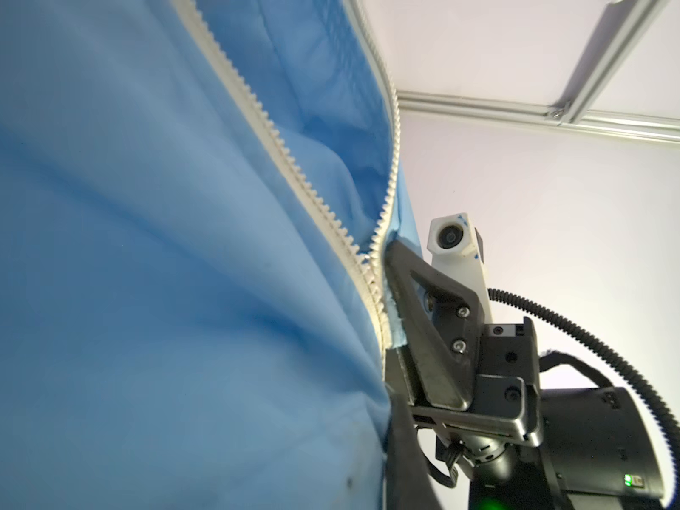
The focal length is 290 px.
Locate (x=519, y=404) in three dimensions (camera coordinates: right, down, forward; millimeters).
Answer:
(77, 60, 114)

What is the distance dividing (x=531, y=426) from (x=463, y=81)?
2.105ft

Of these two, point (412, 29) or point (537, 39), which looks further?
point (412, 29)

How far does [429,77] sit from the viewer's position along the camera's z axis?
59.9 centimetres

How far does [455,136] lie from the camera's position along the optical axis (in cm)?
64.9

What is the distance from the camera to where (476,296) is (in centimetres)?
13.8

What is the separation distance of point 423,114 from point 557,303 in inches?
19.89

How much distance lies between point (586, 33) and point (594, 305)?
18.27 inches

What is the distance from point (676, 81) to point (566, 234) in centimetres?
27.9

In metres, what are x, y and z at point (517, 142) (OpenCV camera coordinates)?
(0.399, -0.236, 0.595)

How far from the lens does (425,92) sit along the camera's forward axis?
655 mm

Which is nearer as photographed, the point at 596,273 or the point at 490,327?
the point at 490,327

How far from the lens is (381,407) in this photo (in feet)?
0.259

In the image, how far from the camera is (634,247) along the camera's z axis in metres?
0.508

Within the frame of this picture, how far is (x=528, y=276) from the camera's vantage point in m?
0.585

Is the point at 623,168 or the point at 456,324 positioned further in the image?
the point at 623,168

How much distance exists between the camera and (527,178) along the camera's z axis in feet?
1.927

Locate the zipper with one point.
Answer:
[302, 177]
